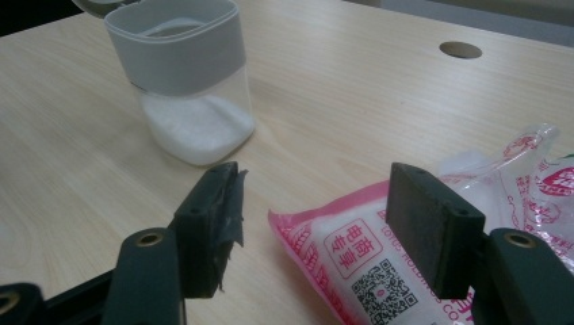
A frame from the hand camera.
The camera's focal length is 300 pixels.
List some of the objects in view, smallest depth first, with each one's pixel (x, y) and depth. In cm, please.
1. pink and white bag: [345, 248]; 14.2 cm
2. clear plastic container: [184, 61]; 17.0 cm

